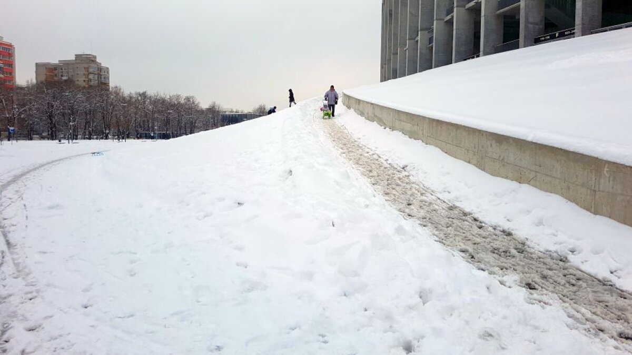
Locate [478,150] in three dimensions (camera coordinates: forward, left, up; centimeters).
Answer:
(908, -359, 61)

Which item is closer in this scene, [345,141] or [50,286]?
[50,286]

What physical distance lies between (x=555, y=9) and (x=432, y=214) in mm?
28265

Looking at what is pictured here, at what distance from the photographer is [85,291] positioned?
16.7 ft

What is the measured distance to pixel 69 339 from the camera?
13.1 ft

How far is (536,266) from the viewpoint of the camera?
5.11m

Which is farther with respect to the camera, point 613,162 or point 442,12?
point 442,12

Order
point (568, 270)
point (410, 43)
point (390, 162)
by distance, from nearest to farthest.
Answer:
point (568, 270), point (390, 162), point (410, 43)

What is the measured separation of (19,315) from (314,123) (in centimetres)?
1678

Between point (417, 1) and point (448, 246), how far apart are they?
45.9 meters

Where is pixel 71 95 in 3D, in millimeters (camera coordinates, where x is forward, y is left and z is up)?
(77188, 45917, 15355)

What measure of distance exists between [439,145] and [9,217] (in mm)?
10294

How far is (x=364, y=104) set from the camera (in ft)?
69.2

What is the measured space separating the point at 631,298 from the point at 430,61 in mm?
41772

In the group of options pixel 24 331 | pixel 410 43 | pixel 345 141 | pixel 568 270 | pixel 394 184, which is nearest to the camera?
pixel 24 331

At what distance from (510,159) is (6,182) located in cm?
1427

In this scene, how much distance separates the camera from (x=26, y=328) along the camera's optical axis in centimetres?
416

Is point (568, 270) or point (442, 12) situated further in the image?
point (442, 12)

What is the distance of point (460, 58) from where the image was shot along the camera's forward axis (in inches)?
1287

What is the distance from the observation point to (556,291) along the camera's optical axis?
4.49m

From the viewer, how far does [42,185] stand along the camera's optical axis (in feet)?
40.8

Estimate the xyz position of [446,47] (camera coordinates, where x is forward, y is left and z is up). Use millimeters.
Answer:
(37625, -12000, 11927)

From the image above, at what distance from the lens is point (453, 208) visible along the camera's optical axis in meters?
7.61
